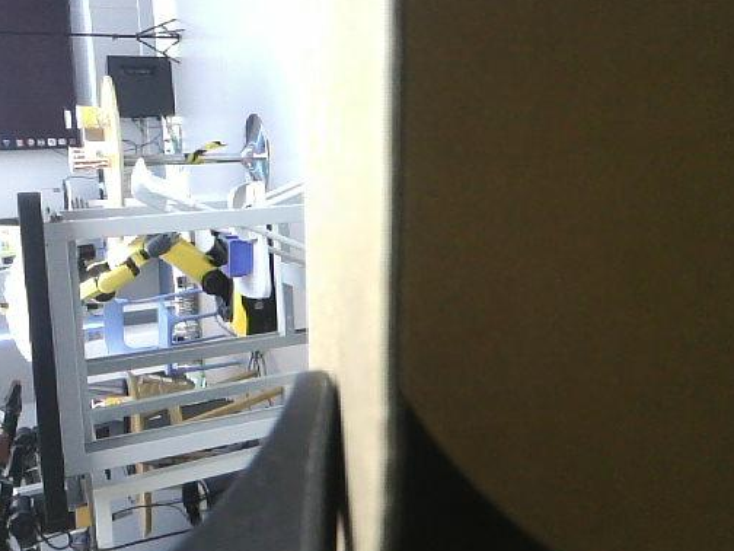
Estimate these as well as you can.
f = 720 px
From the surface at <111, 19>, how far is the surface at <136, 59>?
0.46 m
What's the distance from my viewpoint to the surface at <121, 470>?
2.05 m
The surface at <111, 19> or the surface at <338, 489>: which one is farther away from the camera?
the surface at <111, 19>
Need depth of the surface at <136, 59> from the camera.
5.12 m
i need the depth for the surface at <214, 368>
3.52 m
